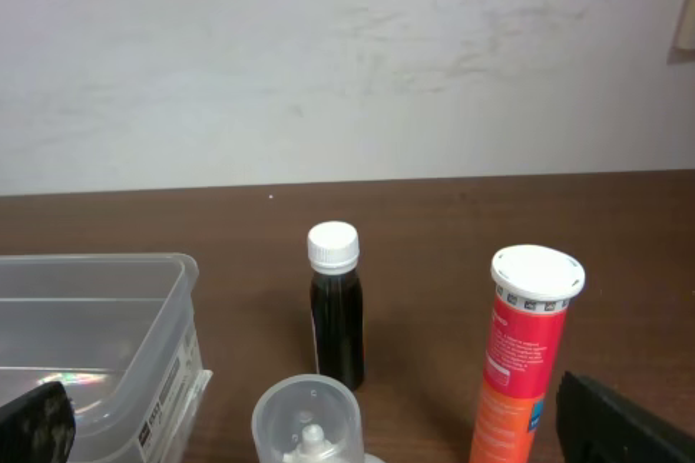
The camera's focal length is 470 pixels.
Question: What about the white cap at (333, 242), within 4 inches of the jaw tips? (Y/N)
Answer: N.

